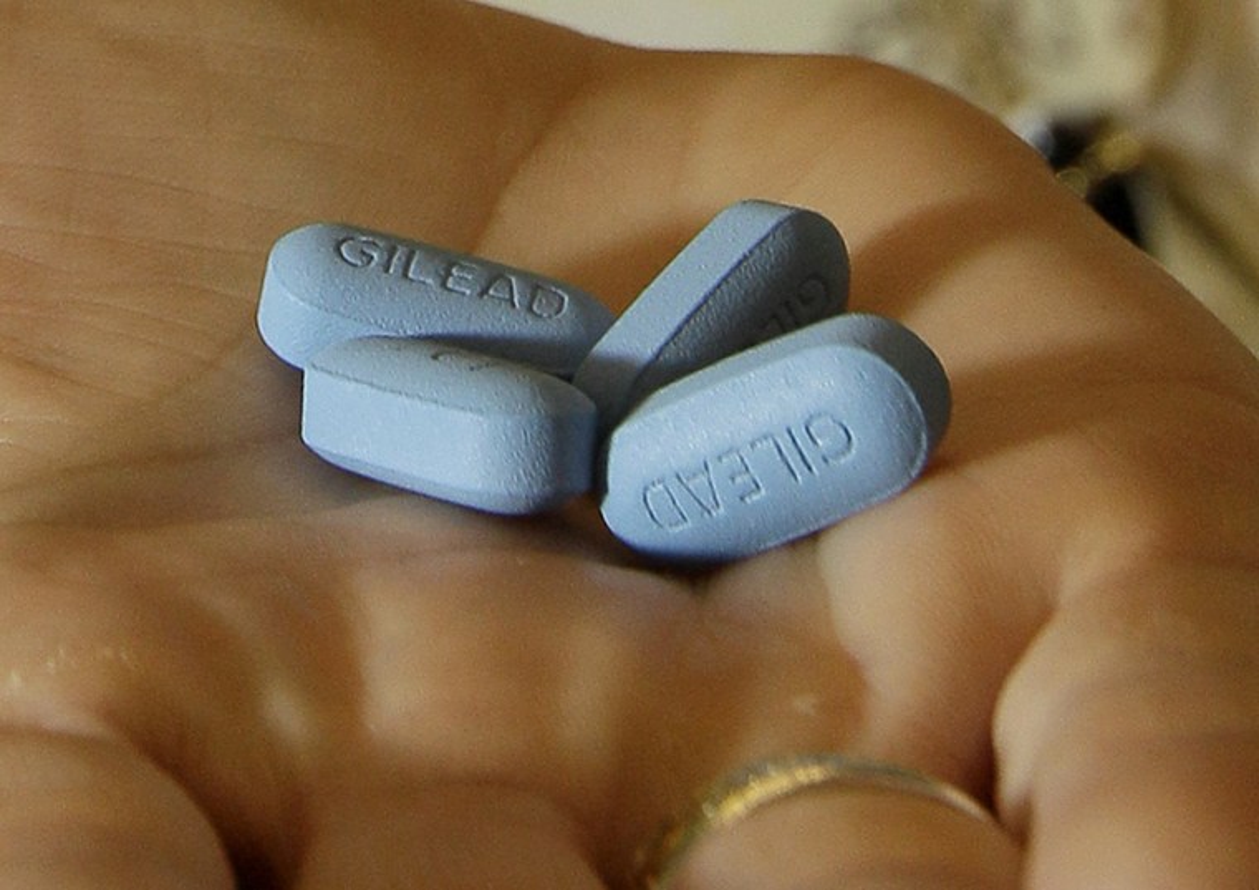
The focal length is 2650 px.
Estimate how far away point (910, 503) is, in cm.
13.2
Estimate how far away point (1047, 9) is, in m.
0.20
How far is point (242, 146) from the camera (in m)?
0.16
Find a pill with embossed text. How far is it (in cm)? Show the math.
Pixel: (418, 300)
Endpoints: (265, 280), (610, 324)
Size in the image = sqrt((610 - 265)^2 + (324 - 280)^2) = 348 px
True size ≈ 1.9 cm
Distance = focal length * true size / size in the image = 2650 * 1.9 / 348 = 14.5 cm
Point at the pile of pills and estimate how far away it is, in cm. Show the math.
Pixel: (607, 390)
Endpoints: (264, 340), (945, 415)
Size in the image = sqrt((945 - 264)^2 + (415 - 340)^2) = 685 px
True size ≈ 3.5 cm
Distance = focal length * true size / size in the image = 2650 * 3.5 / 685 = 13.5 cm
